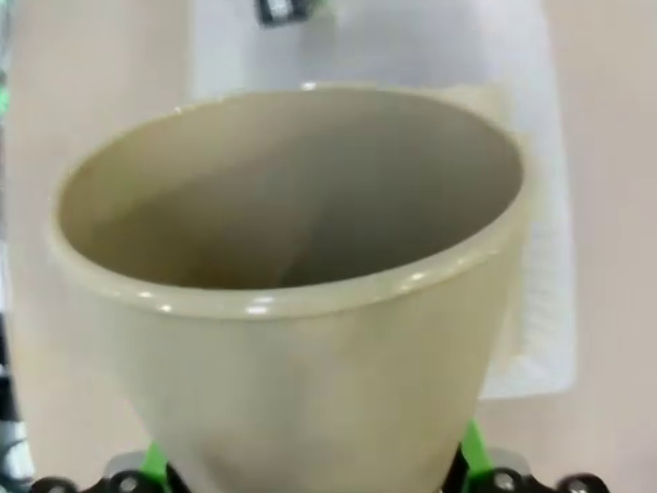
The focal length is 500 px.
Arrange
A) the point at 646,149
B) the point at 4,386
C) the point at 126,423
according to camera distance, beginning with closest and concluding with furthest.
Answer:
the point at 646,149
the point at 126,423
the point at 4,386

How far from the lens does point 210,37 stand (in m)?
0.362

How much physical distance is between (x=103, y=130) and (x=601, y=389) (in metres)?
0.444

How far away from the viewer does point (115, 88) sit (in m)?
0.374

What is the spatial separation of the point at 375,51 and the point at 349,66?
0.023m

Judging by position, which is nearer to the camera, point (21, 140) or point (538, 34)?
point (538, 34)

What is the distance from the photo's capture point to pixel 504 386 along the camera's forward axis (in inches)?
13.06

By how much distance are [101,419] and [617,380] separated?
0.417m

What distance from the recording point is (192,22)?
0.365 metres

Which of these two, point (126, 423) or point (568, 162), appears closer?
point (568, 162)

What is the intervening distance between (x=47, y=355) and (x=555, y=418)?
0.421m

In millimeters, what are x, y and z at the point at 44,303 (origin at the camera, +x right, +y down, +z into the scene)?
(-247, 48, 381)

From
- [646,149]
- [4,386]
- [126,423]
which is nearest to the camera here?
[646,149]

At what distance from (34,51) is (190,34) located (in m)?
0.169

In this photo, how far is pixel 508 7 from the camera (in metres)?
0.333

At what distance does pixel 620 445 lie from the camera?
319mm

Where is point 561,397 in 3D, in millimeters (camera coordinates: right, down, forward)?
(173, 110, 327)

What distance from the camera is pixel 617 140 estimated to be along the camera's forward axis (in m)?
0.320

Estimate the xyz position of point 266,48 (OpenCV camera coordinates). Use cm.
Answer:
(-4.7, -15.1, 35.7)

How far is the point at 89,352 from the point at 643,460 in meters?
0.466

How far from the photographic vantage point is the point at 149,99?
36.9 centimetres

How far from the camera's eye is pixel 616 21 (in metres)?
0.318

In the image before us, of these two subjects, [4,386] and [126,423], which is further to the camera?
[4,386]
